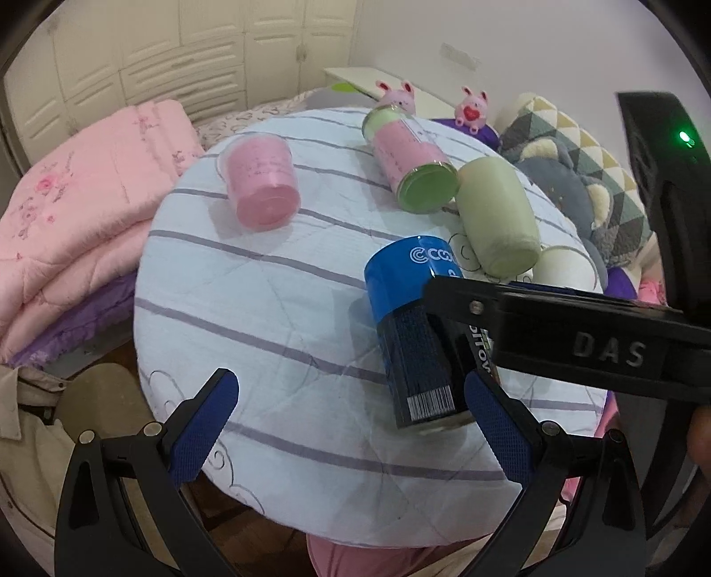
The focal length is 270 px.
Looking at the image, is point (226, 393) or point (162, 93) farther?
point (162, 93)

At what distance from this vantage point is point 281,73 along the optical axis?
1389mm

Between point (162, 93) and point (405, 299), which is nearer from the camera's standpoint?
point (405, 299)

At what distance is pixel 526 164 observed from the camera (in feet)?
2.251

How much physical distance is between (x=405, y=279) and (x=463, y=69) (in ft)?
4.798

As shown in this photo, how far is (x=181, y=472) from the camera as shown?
0.057 m

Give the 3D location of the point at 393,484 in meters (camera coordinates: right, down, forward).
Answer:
(0.027, 0.120, 0.139)

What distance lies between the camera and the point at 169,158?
61.5 centimetres

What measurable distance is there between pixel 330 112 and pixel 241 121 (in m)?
1.081

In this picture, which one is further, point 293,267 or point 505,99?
point 505,99

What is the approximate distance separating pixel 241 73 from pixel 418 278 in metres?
1.915

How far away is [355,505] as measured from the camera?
0.426ft

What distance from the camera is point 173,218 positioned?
0.730 ft

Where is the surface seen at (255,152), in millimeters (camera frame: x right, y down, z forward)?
(-79, -117, 197)

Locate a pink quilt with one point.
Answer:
(80, 213)

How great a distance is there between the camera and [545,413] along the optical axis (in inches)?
6.72

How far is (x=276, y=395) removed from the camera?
160mm

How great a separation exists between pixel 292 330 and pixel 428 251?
0.104 m
